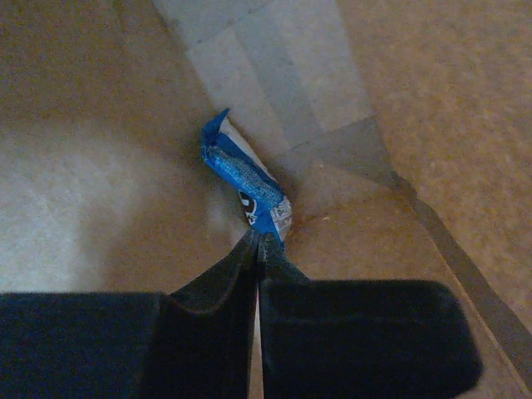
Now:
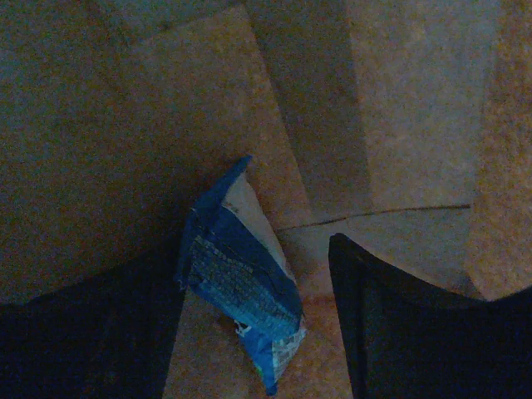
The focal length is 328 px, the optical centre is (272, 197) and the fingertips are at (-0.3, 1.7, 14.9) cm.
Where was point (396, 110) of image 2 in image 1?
[313, 66]
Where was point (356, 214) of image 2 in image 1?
[313, 138]
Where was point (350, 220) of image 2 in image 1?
[311, 142]
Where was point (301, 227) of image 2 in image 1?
[283, 153]
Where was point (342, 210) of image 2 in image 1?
[305, 136]
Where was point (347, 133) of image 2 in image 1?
[293, 85]
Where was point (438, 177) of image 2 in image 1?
[350, 101]
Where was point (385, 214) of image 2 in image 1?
[330, 134]
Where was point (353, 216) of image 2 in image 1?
[312, 139]
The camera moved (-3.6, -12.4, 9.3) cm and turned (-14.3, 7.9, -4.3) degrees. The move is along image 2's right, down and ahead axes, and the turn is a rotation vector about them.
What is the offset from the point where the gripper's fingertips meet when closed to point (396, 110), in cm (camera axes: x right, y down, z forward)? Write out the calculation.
Match in image 1: (313, 66)
Lens distortion: small
Corrected for the turn = (313, 66) rotated by (14.3, -7.9, 4.3) degrees = (284, -37)
Parallax in y = -37 − 110 = -147 px
Pixels from centre = -37 − 197 = -234 px
Depth = (focal length × move down − pixels from centre × move ahead) ÷ parallax = (328 × (-12.4) − (-234) × 9.3) ÷ (-147) = (-4067.2 − (-2176.2)) ÷ (-147) = -1891 ÷ (-147) = 12.9 cm
Right of the camera = (x − centre x) × depth ÷ focal length = (396 − 272) × 12.9 ÷ 328 = 4.9 cm
Down from the camera = (y − centre y) × depth ÷ focal length = (110 − 197) × 12.9 ÷ 328 = -3.4 cm
Offset = (right, down, depth) − fingertips = (4.9, -3.4, 12.9) − (-0.3, 1.7, 14.9) = (5.2, -5.1, -2.0) cm
Between the fingers? no
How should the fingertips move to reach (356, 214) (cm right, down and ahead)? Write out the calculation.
Match in image 1: (313, 138)
Lens distortion: small
Corrected for the turn = (313, 138) rotated by (14.3, -7.9, 4.3) degrees = (277, 50)
Parallax in y = 50 − 214 = -164 px
Pixels from centre = 50 − 197 = -147 px
Depth = (focal length × move down − pixels from centre × move ahead) ÷ parallax = (328 × (-12.4) − (-147) × 9.3) ÷ (-164) = (-4067.2 − (-1367.1)) ÷ (-164) = -2700.1 ÷ (-164) = 16.5 cm
Right of the camera = (x − centre x) × depth ÷ focal length = (356 − 272) × 16.5 ÷ 328 = 4.2 cm
Down from the camera = (y − centre y) × depth ÷ focal length = (214 − 197) × 16.5 ÷ 328 = 0.9 cm
Offset = (right, down, depth) − fingertips = (4.2, 0.9, 16.5) − (-0.3, 1.7, 14.9) = (4.5, -0.8, 1.6) cm
Between the fingers? no
